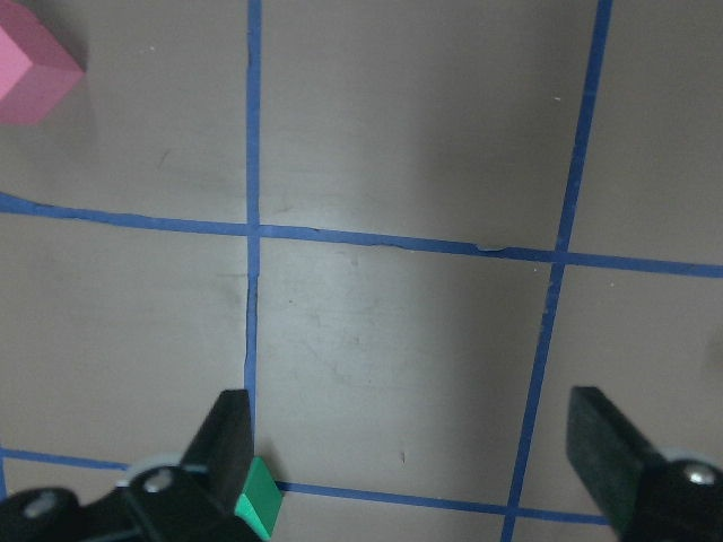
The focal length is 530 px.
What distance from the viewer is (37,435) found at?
19.55 inches

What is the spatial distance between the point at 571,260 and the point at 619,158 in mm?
84

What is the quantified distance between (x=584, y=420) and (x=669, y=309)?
0.347m

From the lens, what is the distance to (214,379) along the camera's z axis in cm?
47.0

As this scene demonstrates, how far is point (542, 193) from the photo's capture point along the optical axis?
40.8 centimetres

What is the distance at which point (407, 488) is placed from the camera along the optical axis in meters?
0.485

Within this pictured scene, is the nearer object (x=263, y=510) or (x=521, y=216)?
(x=521, y=216)

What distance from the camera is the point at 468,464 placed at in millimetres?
474

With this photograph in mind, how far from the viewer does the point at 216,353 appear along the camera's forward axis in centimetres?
46.3

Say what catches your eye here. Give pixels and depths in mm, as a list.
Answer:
- pale sheen [373,294]: 439 mm

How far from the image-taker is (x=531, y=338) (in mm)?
439

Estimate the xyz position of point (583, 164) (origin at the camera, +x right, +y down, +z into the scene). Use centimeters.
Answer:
(16.1, -8.0, 40.1)

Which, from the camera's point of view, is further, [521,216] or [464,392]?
[464,392]

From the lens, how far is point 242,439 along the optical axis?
0.136 meters

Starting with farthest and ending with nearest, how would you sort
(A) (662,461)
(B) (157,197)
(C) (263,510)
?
(C) (263,510) > (B) (157,197) > (A) (662,461)

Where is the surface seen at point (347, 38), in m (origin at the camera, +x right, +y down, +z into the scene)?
(-0.017, -0.170, 0.389)

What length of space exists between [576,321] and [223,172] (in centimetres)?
31.1

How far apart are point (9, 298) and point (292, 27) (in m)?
0.338
